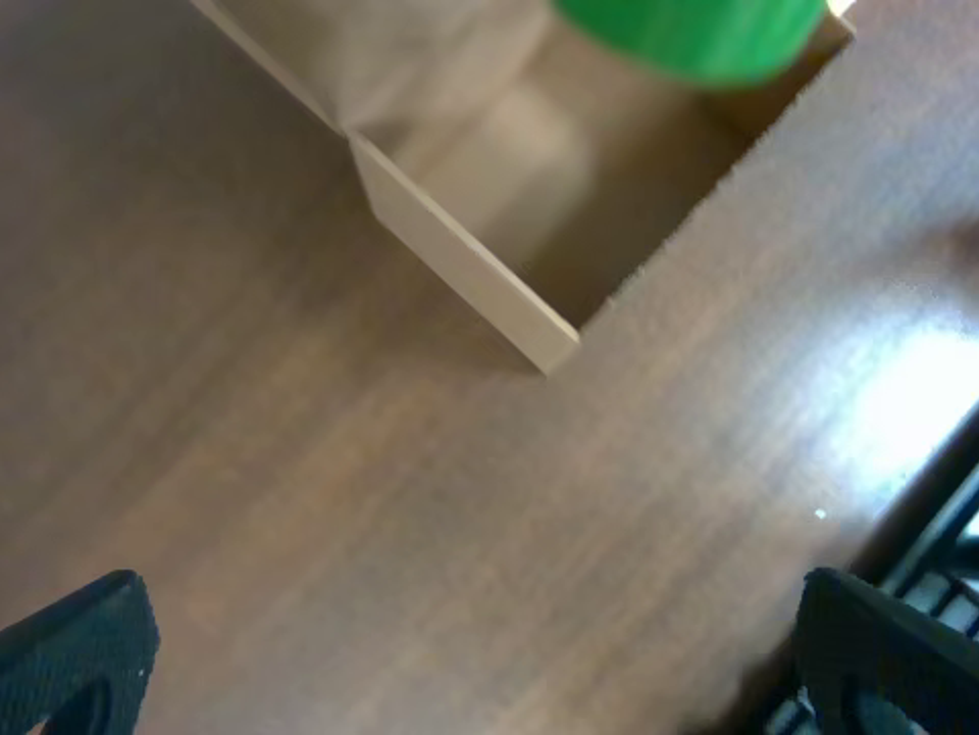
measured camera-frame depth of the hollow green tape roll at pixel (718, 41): 0.17 m
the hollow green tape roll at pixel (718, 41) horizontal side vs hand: right
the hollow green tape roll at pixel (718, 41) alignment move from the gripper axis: 0.06 m to the right; 0.07 m up
